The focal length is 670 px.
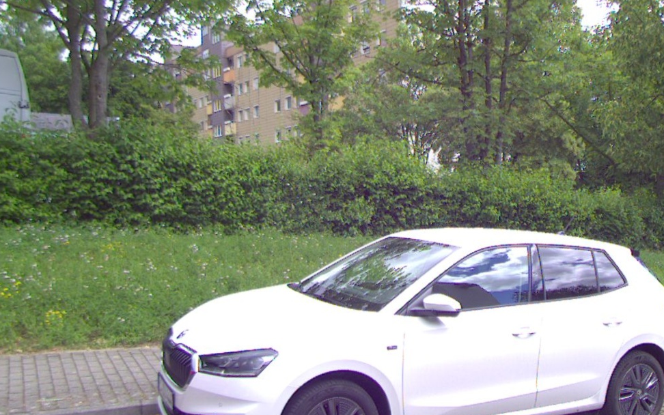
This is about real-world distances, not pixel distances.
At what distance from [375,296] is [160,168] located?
701cm

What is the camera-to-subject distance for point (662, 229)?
1671 centimetres

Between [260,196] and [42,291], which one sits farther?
[260,196]

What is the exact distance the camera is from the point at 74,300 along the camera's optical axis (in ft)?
24.7

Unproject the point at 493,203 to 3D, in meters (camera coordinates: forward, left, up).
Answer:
(13.83, -3.40, 0.08)

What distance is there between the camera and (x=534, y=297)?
4533 millimetres

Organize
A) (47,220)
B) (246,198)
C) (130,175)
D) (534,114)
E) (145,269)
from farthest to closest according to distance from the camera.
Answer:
(534,114) → (246,198) → (130,175) → (47,220) → (145,269)

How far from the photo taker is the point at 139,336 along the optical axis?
723cm

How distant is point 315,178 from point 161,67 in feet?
11.3

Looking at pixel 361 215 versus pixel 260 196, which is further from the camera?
pixel 361 215

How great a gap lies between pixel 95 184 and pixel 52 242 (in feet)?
5.08

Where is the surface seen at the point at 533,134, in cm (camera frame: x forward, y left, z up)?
(2577, -791, 274)

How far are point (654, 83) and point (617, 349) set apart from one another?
4350mm

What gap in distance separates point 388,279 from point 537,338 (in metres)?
1.14

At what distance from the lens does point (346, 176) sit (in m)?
12.1

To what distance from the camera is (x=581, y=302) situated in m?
4.67

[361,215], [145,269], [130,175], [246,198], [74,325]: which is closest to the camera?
[74,325]

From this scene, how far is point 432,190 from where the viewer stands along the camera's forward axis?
43.4 feet

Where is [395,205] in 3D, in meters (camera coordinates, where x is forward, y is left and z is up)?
(12.80, -1.23, 0.04)

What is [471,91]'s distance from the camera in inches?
543

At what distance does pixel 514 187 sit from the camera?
14.0 meters

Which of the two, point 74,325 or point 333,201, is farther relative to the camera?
point 333,201

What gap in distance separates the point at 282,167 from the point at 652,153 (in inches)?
233
